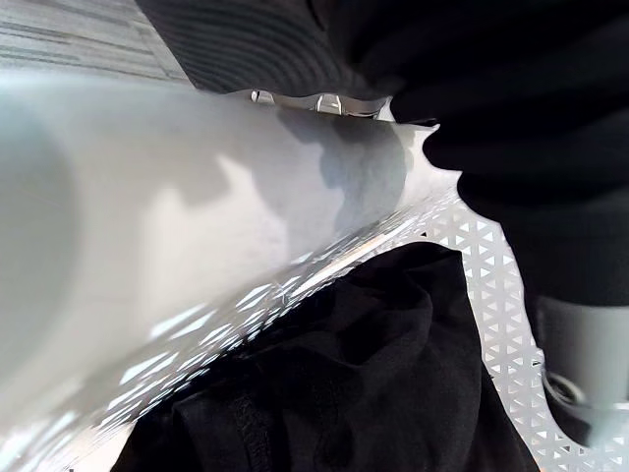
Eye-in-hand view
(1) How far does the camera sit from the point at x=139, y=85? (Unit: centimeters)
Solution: 4 cm
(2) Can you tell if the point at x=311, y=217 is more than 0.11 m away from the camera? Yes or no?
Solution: No
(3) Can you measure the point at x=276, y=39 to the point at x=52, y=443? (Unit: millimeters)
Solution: 101 mm
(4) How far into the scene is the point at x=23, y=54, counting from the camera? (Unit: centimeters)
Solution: 61 cm
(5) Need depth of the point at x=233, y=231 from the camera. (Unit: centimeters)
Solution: 6 cm
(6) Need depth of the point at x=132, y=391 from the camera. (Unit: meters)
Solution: 0.08 m
